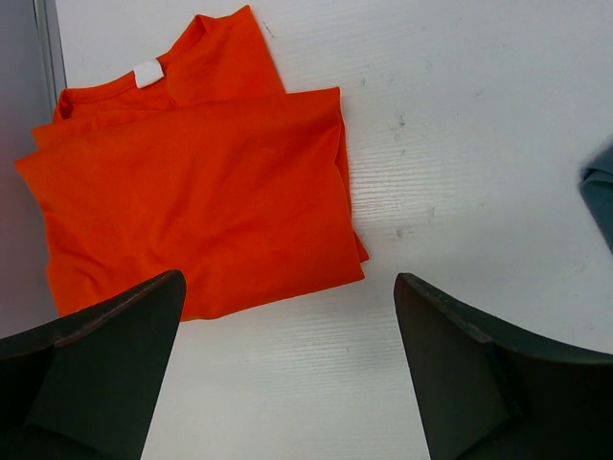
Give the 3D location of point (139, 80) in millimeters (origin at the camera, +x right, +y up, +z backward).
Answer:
(-138, 132, -313)

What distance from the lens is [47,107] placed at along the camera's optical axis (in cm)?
34.9

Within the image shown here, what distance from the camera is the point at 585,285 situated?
0.884 ft

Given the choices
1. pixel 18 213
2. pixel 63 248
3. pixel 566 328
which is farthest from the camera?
pixel 18 213

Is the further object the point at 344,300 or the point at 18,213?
the point at 18,213

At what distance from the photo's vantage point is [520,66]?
0.272 metres

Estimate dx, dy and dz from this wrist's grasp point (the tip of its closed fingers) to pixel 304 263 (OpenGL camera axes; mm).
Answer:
(7, -3, -126)

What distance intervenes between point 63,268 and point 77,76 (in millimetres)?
179

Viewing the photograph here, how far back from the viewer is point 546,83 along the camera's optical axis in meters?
0.269

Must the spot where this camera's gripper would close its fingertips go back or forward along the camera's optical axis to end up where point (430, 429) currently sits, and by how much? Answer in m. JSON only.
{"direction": "back", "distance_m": 0.040}

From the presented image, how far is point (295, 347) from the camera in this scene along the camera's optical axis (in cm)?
31.0

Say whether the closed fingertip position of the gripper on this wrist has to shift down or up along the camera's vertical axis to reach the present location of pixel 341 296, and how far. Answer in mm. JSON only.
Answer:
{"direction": "down", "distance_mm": 32}

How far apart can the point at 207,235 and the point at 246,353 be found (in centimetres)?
10.7

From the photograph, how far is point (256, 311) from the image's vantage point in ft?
1.032

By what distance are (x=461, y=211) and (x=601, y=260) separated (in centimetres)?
10.3

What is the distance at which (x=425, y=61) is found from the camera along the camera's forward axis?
28.3 centimetres

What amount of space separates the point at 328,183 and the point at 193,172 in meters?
0.103

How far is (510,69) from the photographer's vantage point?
10.75 inches

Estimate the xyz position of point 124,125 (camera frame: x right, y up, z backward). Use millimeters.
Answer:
(-141, 88, -295)

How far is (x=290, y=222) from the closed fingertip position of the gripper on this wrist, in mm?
134

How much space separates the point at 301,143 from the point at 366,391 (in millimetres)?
203

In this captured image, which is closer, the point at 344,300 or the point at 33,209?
the point at 344,300

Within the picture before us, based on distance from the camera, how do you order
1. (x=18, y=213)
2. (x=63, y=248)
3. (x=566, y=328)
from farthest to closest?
(x=18, y=213), (x=63, y=248), (x=566, y=328)

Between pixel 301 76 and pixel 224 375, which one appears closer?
pixel 301 76

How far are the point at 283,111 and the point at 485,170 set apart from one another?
157 mm

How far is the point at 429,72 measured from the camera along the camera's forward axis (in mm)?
283

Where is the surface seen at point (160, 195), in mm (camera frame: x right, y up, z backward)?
(-111, 31, -293)
